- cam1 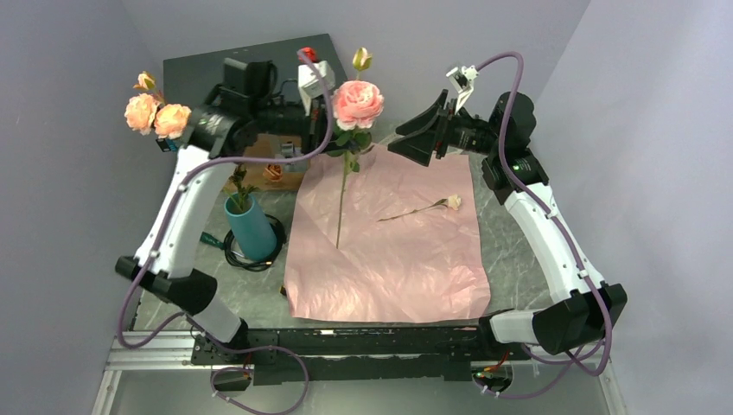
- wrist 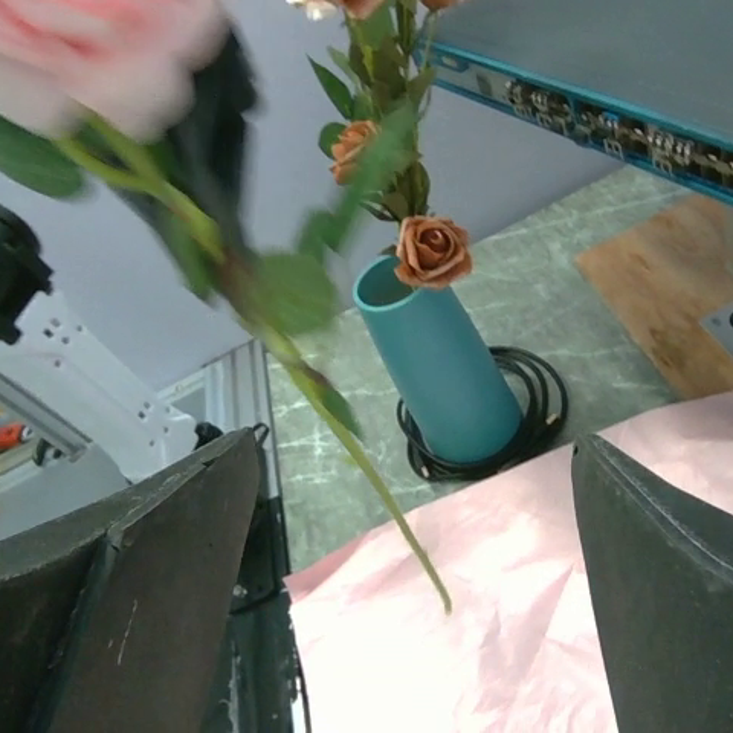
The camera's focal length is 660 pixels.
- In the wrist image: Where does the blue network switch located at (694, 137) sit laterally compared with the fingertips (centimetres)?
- 14 centimetres to the right.
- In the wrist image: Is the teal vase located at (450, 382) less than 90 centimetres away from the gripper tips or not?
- Yep.
